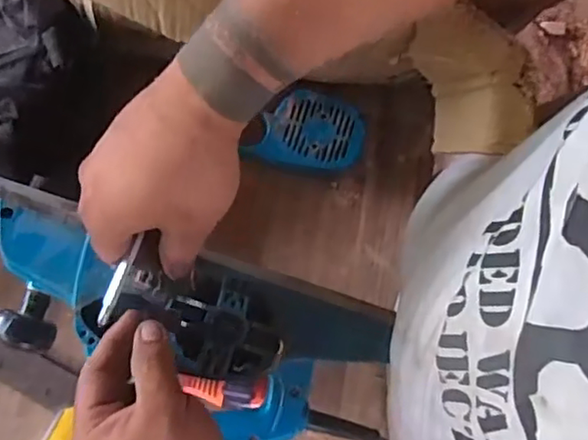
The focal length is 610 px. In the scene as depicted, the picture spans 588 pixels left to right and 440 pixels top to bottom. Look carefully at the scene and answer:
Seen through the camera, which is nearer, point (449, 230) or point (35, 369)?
point (449, 230)

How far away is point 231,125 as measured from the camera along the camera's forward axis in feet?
1.078

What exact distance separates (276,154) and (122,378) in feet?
0.929

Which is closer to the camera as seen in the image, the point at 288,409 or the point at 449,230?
the point at 449,230

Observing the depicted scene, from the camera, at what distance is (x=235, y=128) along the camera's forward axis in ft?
1.083

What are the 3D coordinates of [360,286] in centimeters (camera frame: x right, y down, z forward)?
(6.4, 6.6, 61.2)

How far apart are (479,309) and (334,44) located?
161 millimetres

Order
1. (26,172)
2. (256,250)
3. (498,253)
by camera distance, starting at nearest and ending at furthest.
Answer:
(498,253) → (26,172) → (256,250)

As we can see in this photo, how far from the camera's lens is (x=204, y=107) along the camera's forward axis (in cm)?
32.4

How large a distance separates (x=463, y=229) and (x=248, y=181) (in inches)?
11.11

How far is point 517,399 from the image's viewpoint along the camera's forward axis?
297 mm

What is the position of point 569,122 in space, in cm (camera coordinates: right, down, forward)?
(14.4, -5.2, 33.3)

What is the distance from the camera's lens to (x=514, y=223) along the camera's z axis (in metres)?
0.314

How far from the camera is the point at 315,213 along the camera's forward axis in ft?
2.050

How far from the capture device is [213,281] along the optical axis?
45.7cm

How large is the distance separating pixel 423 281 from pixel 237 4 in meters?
0.206

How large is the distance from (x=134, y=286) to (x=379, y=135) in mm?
325

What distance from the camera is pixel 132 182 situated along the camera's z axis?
1.091 feet

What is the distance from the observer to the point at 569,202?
27.7 cm

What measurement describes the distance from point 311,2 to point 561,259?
0.174 metres

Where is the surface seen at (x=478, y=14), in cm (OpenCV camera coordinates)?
(11.3, -12.8, 38.7)

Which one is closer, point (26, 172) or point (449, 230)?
point (449, 230)

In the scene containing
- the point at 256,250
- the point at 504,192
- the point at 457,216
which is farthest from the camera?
the point at 256,250
